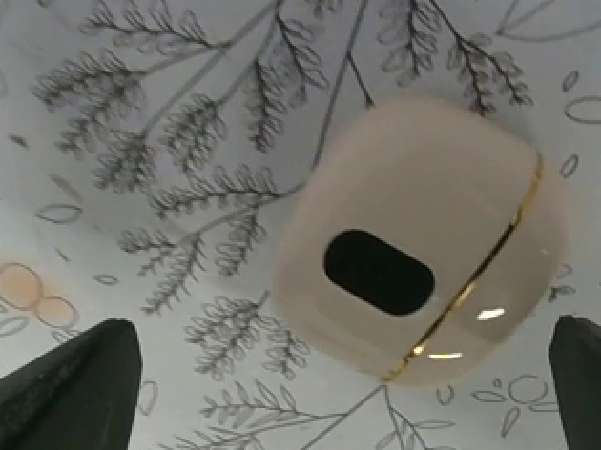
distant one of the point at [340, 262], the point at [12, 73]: the point at [12, 73]
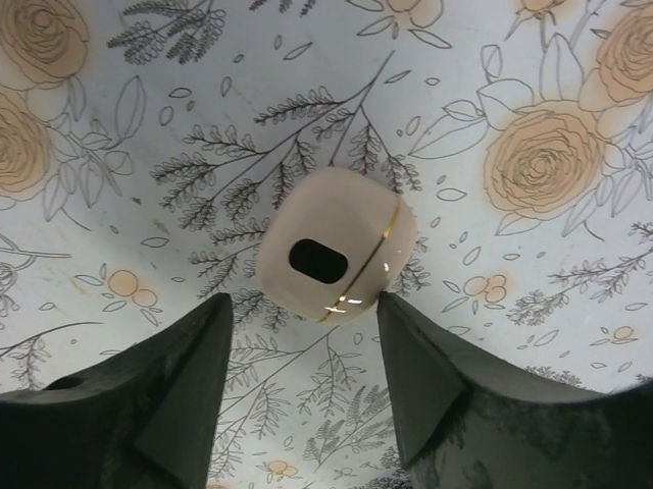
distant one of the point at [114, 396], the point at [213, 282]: the point at [213, 282]
